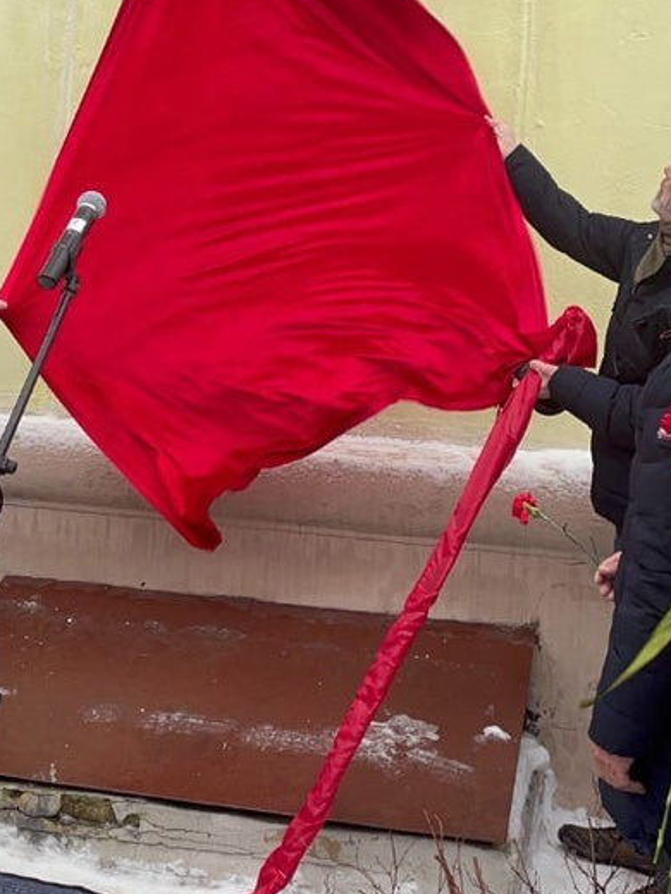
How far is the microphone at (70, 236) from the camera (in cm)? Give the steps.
Edges: (99, 192), (46, 290)
Real span parallel to the image plane ≈ 20.6 cm
Apparent span = √((99 − 46)² + (290 − 192)²) = 111 px
Focal length ≈ 1730 px
Depth = focal length × real span ÷ apparent span = 1730 × 20.6 ÷ 111 = 321.1 cm
